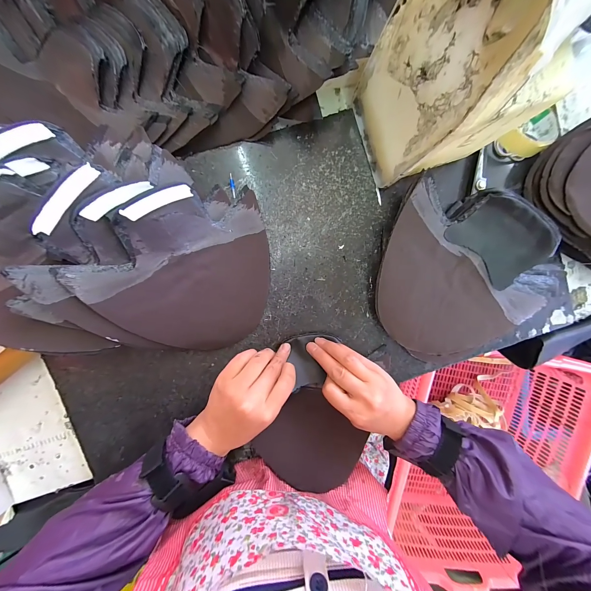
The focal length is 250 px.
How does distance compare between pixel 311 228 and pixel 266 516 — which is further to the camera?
pixel 311 228

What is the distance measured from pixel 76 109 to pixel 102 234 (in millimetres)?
162

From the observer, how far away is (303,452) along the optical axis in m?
0.303

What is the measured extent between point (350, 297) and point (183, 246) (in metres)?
0.201

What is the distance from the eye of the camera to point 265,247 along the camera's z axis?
0.298 metres

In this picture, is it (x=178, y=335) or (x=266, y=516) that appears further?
(x=178, y=335)

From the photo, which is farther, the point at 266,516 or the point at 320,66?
the point at 320,66

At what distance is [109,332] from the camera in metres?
0.244

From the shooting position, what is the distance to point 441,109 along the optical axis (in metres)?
0.191

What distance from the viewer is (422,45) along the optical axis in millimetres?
185

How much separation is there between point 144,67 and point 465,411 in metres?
0.772

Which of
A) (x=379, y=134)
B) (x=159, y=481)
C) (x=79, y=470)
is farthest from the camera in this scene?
(x=79, y=470)

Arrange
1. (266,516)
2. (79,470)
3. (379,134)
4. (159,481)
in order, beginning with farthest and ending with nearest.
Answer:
(79,470) > (379,134) > (159,481) > (266,516)

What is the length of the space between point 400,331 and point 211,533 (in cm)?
25.5

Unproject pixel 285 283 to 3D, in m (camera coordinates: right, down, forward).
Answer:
(-0.012, -0.015, 0.306)

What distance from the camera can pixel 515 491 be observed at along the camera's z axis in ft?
0.775

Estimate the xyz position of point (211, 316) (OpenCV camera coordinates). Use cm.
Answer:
(-9.9, 2.5, 29.5)

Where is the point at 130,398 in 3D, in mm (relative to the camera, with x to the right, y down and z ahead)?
(-200, 124, 302)

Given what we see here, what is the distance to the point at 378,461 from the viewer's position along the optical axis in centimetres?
42.1

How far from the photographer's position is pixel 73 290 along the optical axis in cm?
22.4

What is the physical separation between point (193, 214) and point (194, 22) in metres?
0.187

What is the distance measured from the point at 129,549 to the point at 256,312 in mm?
238

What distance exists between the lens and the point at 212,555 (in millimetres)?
173
